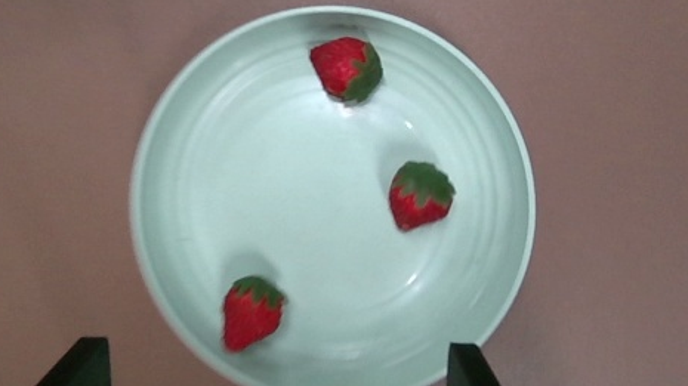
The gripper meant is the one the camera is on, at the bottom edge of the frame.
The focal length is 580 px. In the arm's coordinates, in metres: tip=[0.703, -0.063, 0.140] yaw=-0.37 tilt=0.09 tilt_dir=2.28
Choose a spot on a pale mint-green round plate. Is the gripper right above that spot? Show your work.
Pale mint-green round plate: pixel (170, 238)
Where the gripper would land: (317, 261)
Offset right in the picture ≈ -0.077 m
Offset up in the picture ≈ 0.014 m
Picture right, in the arm's axes = (cos(yaw), sin(yaw)) = (cos(-0.37), sin(-0.37)) = (0.932, -0.362)
Picture up, in the arm's axes = (-sin(yaw), cos(yaw)) = (0.362, 0.932)
Move = offset right × picture right + offset up × picture up = -0.077 × (0.932, -0.362) + 0.014 × (0.362, 0.932) = (-0.067, 0.041) m
New position = tip + move = (0.703, -0.063) + (-0.067, 0.041) = (0.636, -0.022) m
Length of the move = √((-0.067)² + 0.041²) = 0.079 m
Lined up (within 0.02 m)? 0.079 ≥ 0.02, so no
